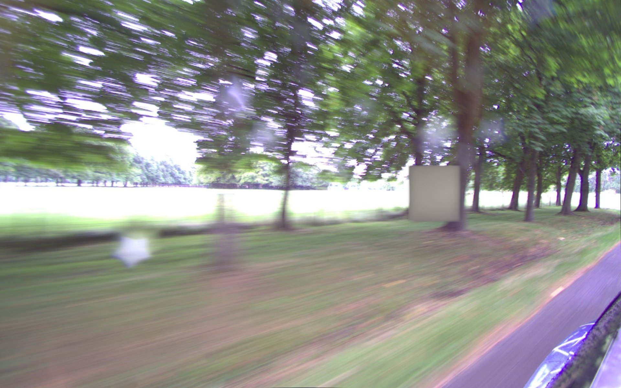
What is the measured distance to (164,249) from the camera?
8399 millimetres

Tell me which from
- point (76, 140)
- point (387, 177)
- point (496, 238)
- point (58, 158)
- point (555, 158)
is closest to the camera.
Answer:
point (76, 140)

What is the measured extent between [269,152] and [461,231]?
8.38 metres

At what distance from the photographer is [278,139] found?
43.8 ft

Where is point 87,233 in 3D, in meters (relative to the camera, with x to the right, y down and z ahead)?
(-6.10, 1.15, 8.94)

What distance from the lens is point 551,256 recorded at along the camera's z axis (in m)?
9.86

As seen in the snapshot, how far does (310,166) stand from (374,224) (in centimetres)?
431

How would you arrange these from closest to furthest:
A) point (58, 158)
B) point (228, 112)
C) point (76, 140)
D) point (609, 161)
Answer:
point (228, 112) < point (76, 140) < point (58, 158) < point (609, 161)

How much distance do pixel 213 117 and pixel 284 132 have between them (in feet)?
9.31

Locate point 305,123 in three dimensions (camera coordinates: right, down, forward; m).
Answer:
(-0.04, -2.91, 14.48)

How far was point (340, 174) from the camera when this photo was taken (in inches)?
625

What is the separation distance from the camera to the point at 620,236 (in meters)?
10.7

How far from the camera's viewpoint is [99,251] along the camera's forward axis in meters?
8.02

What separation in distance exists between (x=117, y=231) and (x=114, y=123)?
2.95 metres

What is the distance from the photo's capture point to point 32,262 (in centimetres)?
685

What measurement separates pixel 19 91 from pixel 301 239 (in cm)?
1052

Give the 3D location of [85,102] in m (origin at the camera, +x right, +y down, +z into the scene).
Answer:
(-6.82, -2.62, 9.93)

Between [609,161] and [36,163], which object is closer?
[36,163]

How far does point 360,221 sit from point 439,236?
5783 mm

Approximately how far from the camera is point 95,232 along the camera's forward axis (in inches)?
356

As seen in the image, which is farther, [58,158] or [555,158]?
[555,158]

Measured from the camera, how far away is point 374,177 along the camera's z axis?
73.1ft

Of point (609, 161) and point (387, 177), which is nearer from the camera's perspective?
point (387, 177)
